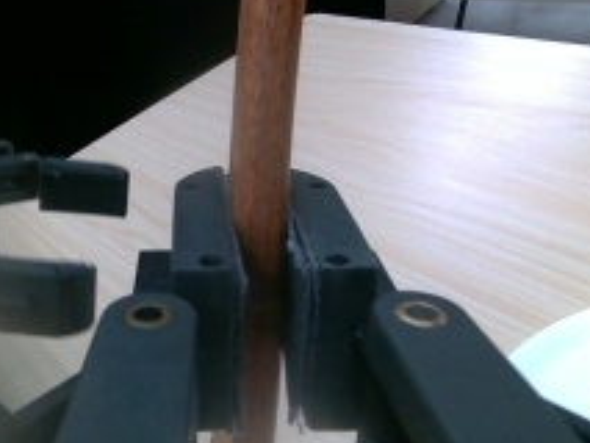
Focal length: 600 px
What depth would a depth sensor at the camera report for the handle at column 275, row 59? 8.2 centimetres.
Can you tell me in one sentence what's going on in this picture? A dark gripper is holding a brown stick upright above a pale table, with part of a whitish round object at the right edge.
Which one is more in the foreground, the point at column 186, row 250 or the point at column 42, row 267? The point at column 186, row 250.
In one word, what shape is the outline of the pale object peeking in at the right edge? Round
Measured from the camera, is the point at column 588, row 56 farther than the point at column 342, row 233? Yes.
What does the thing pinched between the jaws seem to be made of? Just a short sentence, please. It seems to be made of wood.
